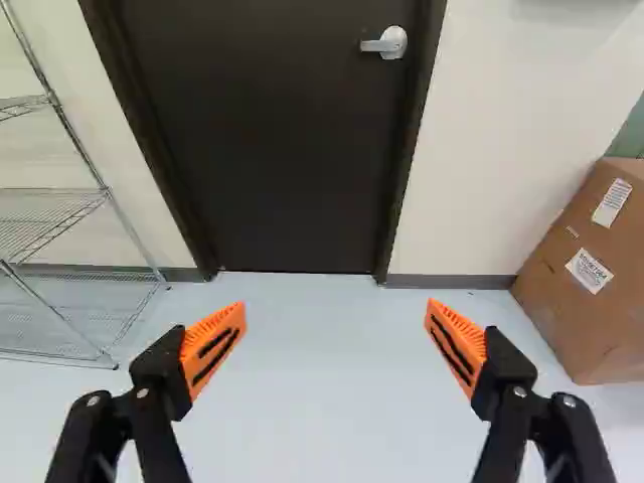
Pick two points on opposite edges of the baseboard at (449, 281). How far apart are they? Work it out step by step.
Real size ≈ 69.4 cm
Edges: (385, 281), (513, 282)
Size in pixels = √((513 - 385)² + (282 - 281)²) = 128 px
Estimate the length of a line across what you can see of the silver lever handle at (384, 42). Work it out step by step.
Real size ≈ 13.9 cm
Edges: (360, 42), (407, 42)
Size in pixels = 407 - 360 = 47 px
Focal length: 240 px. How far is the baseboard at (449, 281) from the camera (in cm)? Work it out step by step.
Distance = focal length × real size / size in pixels = 240 × 69.4 / 128 = 130.1 cm
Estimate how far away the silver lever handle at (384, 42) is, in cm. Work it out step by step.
Distance = focal length × real size / size in pixels = 240 × 13.9 / 47 = 71.0 cm
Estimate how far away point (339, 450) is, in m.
0.840
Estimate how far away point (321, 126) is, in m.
0.936
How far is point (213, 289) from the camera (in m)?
1.361
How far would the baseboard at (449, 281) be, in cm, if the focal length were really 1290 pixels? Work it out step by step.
Distance = focal length × real size / size in pixels = 1290 × 69.4 / 128 = 699.4 cm
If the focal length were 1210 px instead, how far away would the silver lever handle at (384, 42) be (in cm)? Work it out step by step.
Distance = focal length × real size / size in pixels = 1210 × 13.9 / 47 = 357.9 cm
